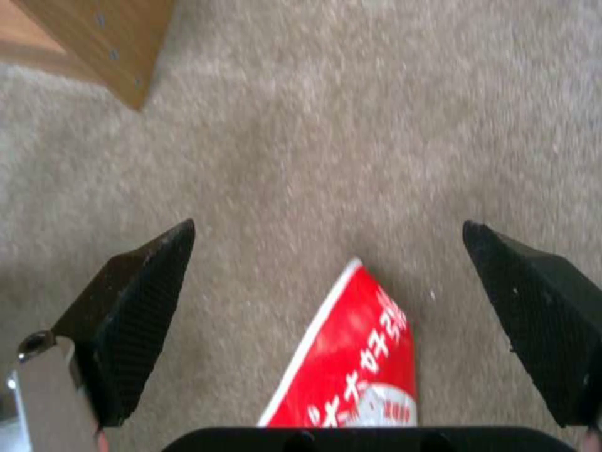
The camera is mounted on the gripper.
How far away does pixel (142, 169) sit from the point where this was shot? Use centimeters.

31.4 cm

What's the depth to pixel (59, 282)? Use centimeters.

30.5 cm

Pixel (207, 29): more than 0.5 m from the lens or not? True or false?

false

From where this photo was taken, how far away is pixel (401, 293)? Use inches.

9.6 in

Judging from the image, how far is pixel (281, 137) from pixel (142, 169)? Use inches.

5.9 in

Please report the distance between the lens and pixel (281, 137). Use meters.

0.292 m

